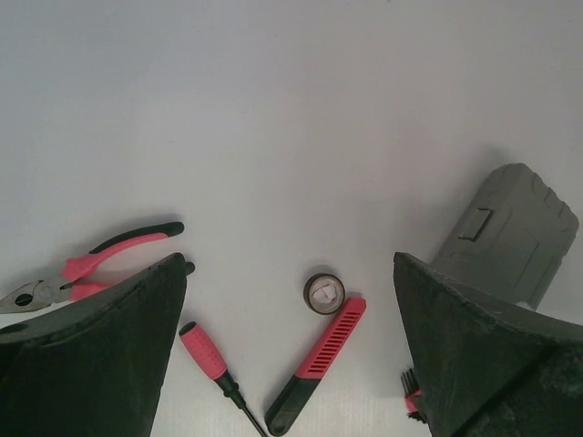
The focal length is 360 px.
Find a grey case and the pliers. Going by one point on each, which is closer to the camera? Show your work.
Grey case: at (505, 249), depth ≈ 38.6 cm
Pliers: at (37, 295), depth ≈ 29.4 cm
Compare the depths: 29.4 < 38.6
Closer: pliers
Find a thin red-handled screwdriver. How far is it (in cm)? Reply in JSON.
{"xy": [197, 341], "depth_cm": 32.2}
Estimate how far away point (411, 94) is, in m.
0.425
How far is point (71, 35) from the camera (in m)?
0.333
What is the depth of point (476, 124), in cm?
44.7
